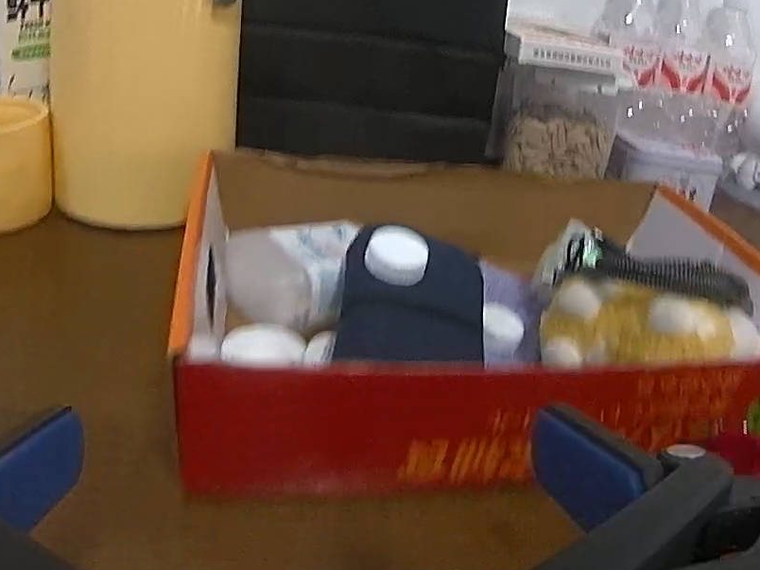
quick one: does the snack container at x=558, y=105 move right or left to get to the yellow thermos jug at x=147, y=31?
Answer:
Left.
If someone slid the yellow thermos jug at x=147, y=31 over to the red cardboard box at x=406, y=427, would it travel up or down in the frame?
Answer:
Down.
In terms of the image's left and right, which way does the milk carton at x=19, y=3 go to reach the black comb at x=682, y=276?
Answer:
Right.
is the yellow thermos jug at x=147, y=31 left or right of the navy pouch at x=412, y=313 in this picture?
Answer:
Left.
